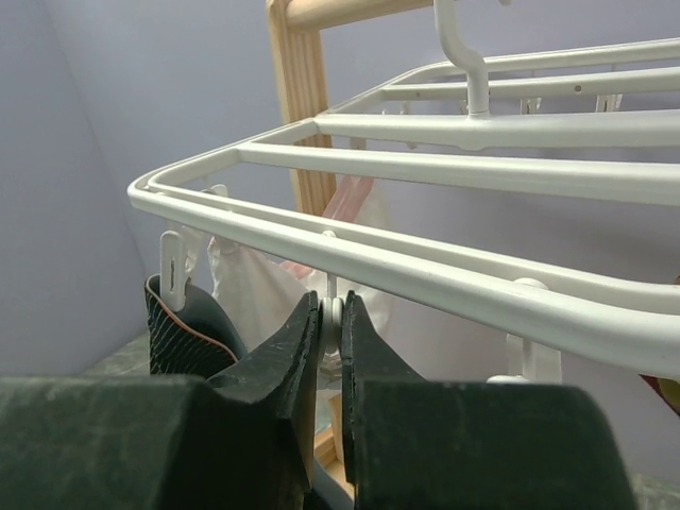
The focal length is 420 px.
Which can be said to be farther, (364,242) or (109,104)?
(109,104)

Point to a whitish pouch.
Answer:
(255, 287)

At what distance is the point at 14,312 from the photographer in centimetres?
76.0

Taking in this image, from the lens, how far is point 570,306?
9.2 cm

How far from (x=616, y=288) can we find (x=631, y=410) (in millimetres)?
534

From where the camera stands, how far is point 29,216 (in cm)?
76.6

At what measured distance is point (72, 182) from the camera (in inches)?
32.52

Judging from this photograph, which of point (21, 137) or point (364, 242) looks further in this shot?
point (21, 137)

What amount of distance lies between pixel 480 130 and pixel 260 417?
0.850 ft

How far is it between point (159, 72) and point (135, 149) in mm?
182

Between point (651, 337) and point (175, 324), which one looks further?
point (175, 324)

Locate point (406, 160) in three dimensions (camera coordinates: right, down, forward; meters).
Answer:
(0.029, -0.046, 0.211)

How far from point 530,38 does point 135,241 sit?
2.887 feet

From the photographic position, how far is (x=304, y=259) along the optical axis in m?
0.147

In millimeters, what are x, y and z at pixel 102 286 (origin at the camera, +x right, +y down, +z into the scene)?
(-533, 73, 897)

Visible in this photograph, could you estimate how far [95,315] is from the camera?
2.915ft

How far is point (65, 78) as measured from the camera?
0.798 meters

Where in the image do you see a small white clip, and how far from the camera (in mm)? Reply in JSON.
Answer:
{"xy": [332, 317], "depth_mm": 126}

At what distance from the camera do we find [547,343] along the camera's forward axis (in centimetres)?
9.5
